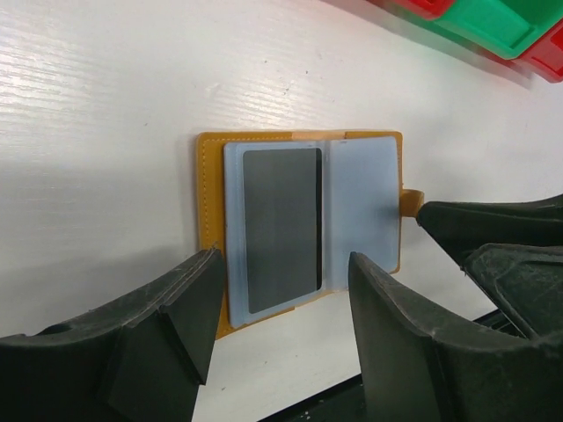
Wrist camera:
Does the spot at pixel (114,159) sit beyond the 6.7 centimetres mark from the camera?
Yep

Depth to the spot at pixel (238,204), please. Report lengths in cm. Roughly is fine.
19 centimetres

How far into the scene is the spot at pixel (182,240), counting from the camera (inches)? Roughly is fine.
7 inches

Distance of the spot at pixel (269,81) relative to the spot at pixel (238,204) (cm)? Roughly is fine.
7 centimetres

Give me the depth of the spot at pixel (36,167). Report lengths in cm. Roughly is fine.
14 centimetres

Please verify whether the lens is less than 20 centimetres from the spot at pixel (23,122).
Yep

